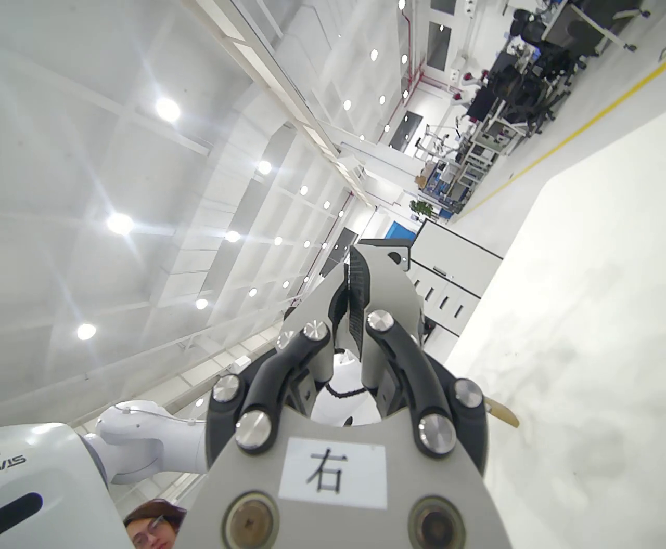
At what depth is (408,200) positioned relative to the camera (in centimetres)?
618.6

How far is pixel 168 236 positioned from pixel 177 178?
76.0cm

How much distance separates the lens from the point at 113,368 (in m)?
3.13

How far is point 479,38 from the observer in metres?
4.84

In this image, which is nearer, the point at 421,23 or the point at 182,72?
the point at 182,72

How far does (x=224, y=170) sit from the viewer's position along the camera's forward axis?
321.4 cm

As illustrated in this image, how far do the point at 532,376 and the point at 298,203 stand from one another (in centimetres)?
512.8

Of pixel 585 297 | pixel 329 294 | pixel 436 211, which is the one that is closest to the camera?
pixel 329 294

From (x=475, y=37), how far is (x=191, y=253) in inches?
274.35

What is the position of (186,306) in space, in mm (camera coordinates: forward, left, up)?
(3840, 2454, -697)

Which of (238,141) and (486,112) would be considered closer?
(238,141)

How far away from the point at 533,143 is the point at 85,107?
5439 millimetres

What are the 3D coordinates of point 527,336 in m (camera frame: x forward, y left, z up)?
(0.328, -0.255, -0.099)

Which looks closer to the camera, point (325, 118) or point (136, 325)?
point (136, 325)

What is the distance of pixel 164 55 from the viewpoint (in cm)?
205.3

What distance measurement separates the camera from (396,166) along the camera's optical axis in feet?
16.24

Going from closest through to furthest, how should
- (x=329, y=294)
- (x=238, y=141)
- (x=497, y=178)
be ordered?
(x=329, y=294) → (x=238, y=141) → (x=497, y=178)

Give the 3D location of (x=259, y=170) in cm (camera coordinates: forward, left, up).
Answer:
(386.7, 125.3, 148.0)

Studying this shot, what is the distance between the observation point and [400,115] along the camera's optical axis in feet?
20.41

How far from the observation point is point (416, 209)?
6.06m

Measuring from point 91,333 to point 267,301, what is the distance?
3.38 m

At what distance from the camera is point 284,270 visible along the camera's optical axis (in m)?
5.88

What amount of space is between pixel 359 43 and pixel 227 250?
4.16 meters
